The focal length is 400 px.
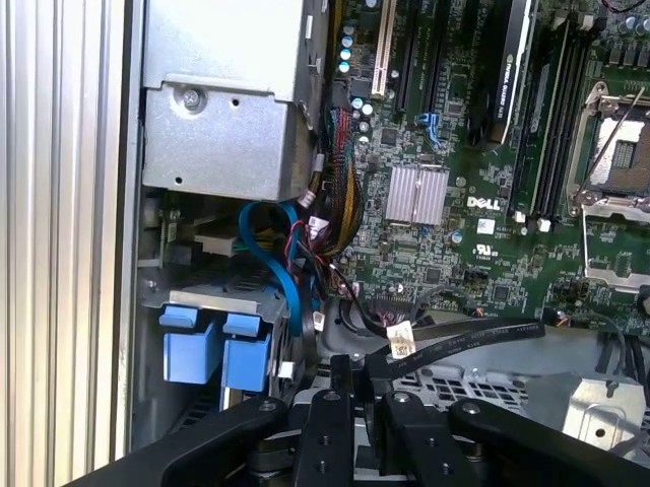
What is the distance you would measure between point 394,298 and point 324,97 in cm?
16.6

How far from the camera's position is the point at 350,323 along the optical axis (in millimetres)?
335

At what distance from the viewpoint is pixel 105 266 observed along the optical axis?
36.4cm

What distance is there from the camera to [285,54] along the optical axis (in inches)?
6.64

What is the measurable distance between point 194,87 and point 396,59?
0.181m

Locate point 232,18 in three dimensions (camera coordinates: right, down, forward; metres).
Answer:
(-0.039, -0.096, 0.167)

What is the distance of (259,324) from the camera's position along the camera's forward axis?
0.200 m

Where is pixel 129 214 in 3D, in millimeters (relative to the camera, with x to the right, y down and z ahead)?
(-88, -15, 179)

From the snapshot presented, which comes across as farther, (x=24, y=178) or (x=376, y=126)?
(x=24, y=178)

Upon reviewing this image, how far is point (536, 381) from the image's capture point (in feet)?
0.978

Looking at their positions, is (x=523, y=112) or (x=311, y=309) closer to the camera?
(x=311, y=309)

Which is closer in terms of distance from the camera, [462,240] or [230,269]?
[230,269]

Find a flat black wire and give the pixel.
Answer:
(457, 338)

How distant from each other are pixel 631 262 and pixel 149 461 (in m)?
0.371

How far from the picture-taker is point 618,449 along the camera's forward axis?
244 millimetres

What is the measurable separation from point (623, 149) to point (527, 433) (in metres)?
0.307

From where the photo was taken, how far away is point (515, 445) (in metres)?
0.089

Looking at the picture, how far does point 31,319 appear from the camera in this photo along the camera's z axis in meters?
0.375
